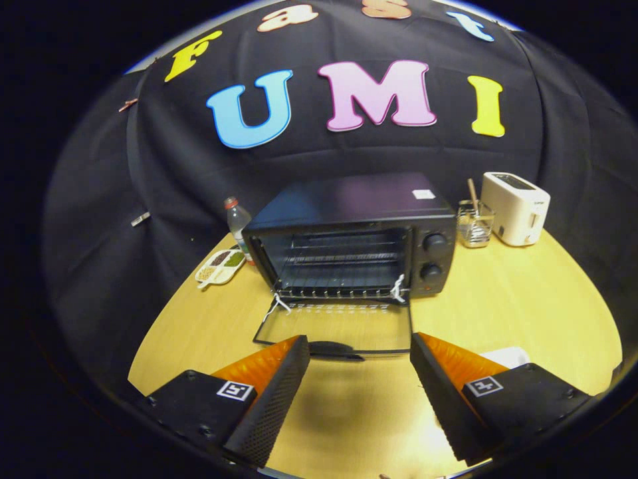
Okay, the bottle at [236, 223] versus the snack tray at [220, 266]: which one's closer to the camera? bottle
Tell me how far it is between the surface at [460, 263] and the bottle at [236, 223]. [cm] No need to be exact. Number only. 50
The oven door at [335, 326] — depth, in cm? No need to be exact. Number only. 36
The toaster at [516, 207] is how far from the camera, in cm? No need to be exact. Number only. 34
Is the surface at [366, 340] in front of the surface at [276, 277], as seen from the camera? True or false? True.
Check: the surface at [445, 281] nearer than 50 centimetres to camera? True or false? True.
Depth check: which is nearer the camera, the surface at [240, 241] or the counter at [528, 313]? counter at [528, 313]
